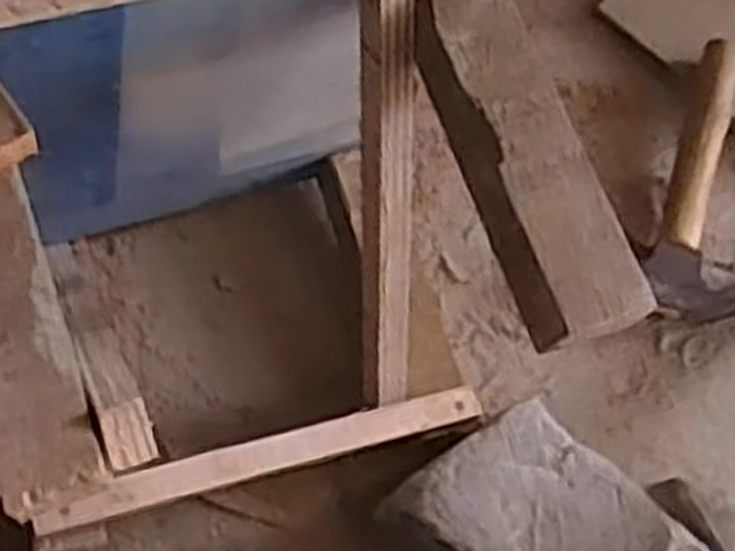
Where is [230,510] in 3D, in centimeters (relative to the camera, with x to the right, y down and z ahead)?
(-8.7, 14.8, 69.3)

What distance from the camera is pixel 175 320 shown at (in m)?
0.748

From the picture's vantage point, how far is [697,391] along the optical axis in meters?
0.758

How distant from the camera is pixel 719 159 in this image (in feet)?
2.674

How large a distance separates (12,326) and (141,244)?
0.349 meters

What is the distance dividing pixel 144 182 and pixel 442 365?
22.2cm

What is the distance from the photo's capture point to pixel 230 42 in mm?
541

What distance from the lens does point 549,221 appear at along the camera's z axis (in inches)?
18.22

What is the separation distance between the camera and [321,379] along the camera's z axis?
0.733 metres

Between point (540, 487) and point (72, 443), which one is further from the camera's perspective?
point (540, 487)

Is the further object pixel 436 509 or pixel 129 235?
pixel 129 235

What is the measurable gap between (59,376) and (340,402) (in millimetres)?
327

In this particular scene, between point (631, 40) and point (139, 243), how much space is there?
40.7cm

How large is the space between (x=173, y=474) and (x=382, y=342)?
5.64 inches

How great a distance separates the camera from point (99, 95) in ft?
1.789

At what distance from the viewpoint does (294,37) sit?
1.825ft

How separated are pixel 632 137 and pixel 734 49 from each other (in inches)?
3.91

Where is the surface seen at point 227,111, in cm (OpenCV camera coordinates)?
(-8.2, -9.5, 62.8)

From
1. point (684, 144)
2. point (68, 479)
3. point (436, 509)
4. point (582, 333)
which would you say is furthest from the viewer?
point (684, 144)

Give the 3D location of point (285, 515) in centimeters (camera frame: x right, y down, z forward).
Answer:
(-5.2, 15.2, 70.0)

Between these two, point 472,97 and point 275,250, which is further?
point 275,250

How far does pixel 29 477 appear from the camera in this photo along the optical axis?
40.4 centimetres

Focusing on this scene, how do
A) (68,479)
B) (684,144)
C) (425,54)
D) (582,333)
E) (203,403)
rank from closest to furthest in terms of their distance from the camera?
1. (68,479)
2. (582,333)
3. (425,54)
4. (203,403)
5. (684,144)
